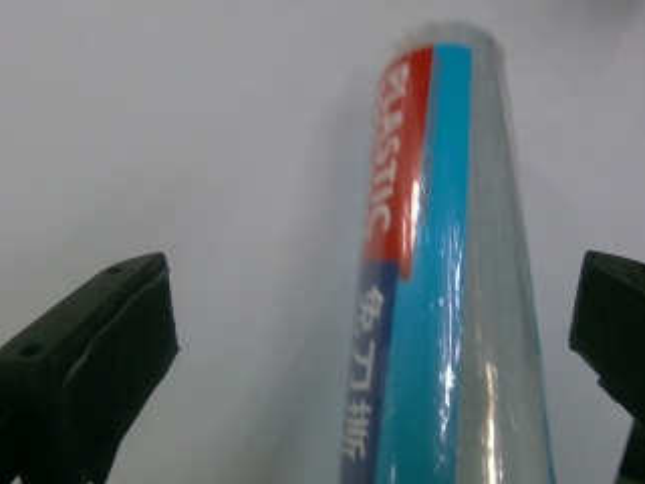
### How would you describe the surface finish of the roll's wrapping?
Shiny, clear plastic

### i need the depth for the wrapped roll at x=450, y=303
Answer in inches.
around 4.9 in

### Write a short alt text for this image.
A robot gripper's view of a wrapped roll on a plain, light surface.

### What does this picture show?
A plastic-wrapped roll with a colourful label lies on a pale surface between two black gripper fingers.

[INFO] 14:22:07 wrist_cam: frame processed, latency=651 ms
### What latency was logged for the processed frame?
The logged latency was 651 ms.

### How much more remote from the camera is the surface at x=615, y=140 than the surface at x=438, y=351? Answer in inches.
around 4.6 in

